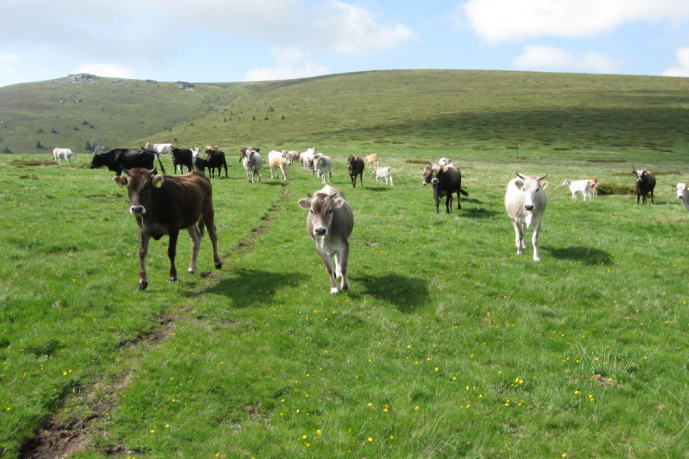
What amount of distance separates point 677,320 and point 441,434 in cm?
638

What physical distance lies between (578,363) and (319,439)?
4537mm

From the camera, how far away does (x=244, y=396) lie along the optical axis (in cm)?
600

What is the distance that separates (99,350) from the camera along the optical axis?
22.5ft

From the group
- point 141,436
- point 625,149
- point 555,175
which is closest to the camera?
point 141,436

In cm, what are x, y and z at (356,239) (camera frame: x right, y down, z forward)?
(44, 36, 1562)

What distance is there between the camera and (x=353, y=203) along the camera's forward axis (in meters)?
23.2

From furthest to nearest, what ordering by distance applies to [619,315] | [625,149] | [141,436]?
1. [625,149]
2. [619,315]
3. [141,436]

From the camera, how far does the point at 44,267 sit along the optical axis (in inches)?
395

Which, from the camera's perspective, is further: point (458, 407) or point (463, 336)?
point (463, 336)

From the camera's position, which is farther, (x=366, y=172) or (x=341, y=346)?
(x=366, y=172)

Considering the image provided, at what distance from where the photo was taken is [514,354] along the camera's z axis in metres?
7.36

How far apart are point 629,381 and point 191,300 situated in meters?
8.34

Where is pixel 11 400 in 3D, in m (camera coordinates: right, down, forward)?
(-4.25, 2.19, 5.38)

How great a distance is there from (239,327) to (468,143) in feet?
247

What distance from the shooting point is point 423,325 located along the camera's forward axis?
8586 millimetres

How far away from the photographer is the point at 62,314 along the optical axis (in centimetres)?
785

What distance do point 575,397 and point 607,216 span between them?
701 inches

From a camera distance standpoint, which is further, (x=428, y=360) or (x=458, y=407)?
(x=428, y=360)

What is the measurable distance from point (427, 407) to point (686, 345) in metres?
5.23

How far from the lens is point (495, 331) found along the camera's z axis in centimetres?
833

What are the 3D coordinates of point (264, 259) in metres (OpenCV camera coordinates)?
(-2.48, 0.92, 13.05)

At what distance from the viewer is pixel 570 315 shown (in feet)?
29.1
